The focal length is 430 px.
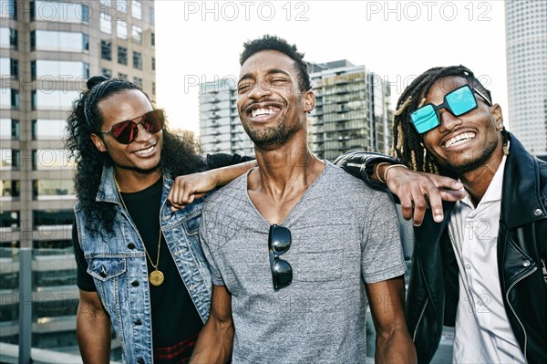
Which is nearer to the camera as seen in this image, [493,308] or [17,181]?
[493,308]

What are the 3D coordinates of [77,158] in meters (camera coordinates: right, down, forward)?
(-1.29, -0.16, 2.83)

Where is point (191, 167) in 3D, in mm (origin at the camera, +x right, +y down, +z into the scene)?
(-505, -90, 2648)

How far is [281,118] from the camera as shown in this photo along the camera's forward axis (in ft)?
6.84

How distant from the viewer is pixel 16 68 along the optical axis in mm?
42500

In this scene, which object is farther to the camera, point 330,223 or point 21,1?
point 21,1

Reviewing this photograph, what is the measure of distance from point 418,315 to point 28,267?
14.8 ft

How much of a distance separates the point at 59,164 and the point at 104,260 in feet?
152

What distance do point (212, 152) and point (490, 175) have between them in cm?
176

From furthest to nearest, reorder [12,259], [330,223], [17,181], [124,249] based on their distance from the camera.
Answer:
[17,181], [12,259], [124,249], [330,223]

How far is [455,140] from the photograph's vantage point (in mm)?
2197

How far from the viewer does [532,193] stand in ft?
6.51

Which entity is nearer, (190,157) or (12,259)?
(190,157)

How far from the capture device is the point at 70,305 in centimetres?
543

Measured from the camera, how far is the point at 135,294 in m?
2.44

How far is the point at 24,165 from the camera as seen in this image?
41844mm

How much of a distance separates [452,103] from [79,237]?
2202 mm

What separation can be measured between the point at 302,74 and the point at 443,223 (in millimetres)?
1066

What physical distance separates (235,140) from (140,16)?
127 feet

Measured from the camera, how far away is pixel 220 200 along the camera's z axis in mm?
2191

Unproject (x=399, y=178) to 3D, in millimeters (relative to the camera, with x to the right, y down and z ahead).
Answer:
(514, -15, 1742)

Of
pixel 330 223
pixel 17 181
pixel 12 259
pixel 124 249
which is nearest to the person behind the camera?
pixel 330 223

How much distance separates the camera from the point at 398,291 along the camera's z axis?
1.89m
